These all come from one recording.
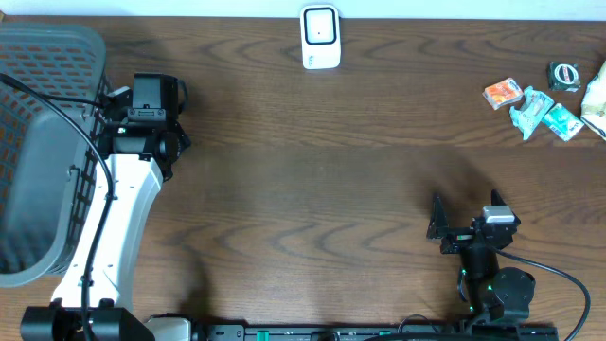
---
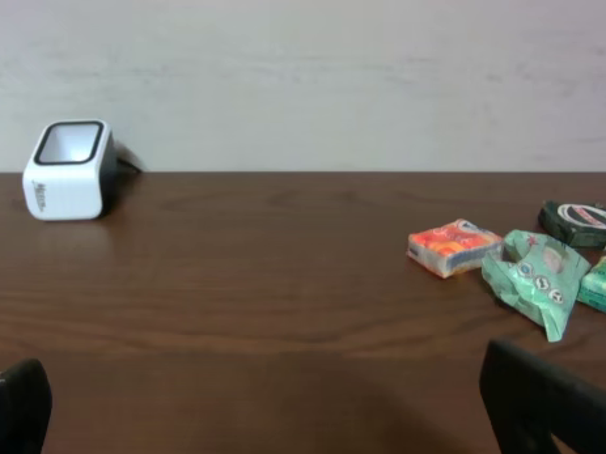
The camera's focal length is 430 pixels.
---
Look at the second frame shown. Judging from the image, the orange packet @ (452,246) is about 8 cm long.
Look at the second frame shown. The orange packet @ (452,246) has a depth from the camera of 39 cm.
